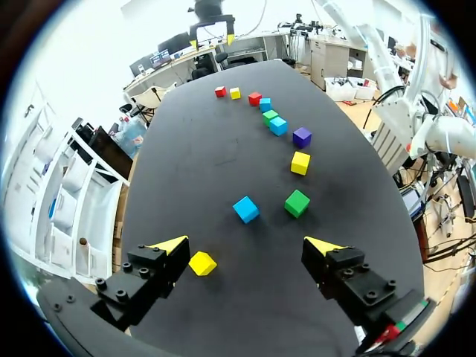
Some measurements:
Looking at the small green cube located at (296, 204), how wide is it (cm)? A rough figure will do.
3 centimetres
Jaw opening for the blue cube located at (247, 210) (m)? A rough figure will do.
0.03 metres
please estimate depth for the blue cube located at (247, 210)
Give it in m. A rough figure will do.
0.25 metres
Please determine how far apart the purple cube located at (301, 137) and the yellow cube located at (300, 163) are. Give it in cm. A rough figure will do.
7 centimetres
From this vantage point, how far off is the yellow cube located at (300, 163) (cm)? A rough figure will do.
28 centimetres
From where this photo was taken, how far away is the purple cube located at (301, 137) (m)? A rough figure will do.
0.31 metres
